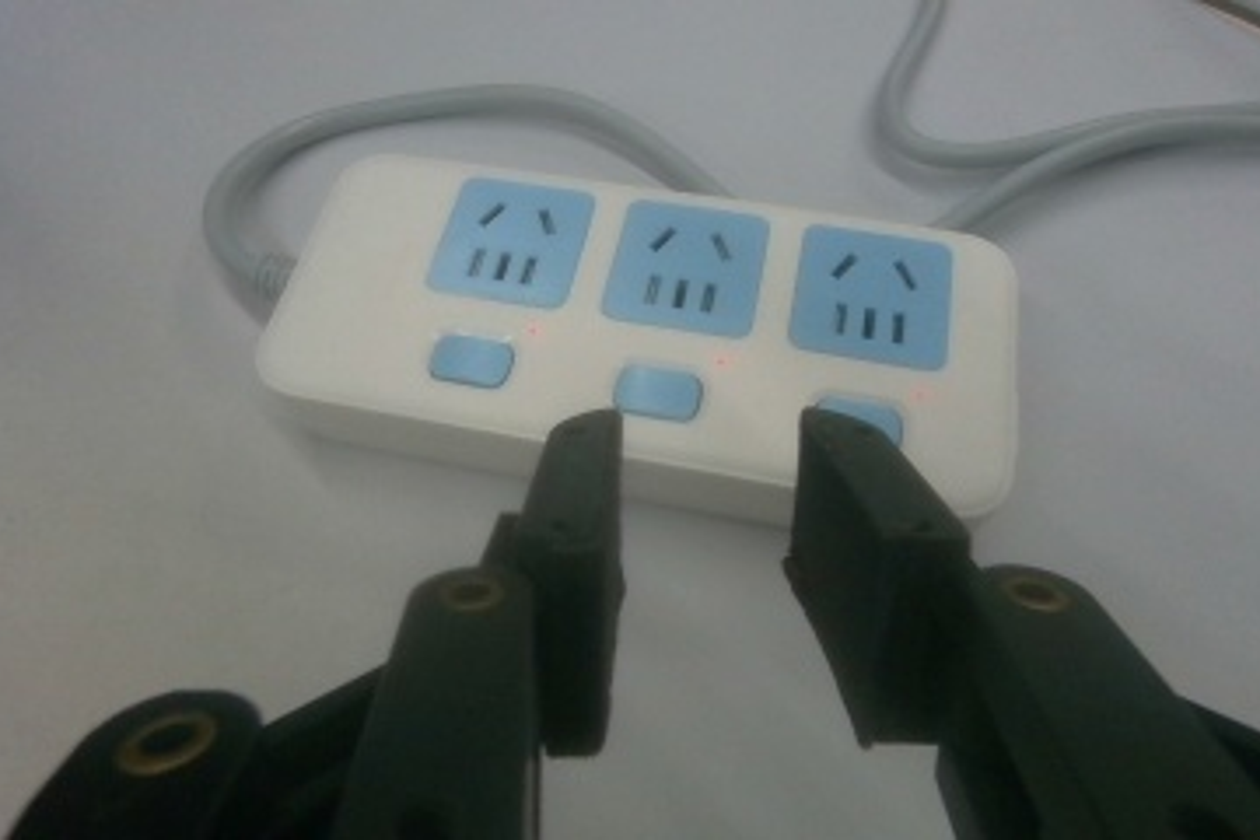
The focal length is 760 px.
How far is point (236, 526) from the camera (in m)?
0.185
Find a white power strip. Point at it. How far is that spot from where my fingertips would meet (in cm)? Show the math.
Where the fingertips would meet: pixel (703, 464), depth ≈ 11.2 cm
White power strip: pixel (505, 302), depth ≈ 17.3 cm
Forward = object depth − fingertip depth = 17.3 − 11.2 = 6.1 cm
Right of the fingertips ≈ -4.0 cm
Down from the fingertips ≈ -3.3 cm
Distance = √(forward² + right² + down²) = √(6.1² + (-4.0)² + (-3.3)²) = 8.0 cm
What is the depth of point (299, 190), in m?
0.230
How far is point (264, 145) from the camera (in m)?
0.229
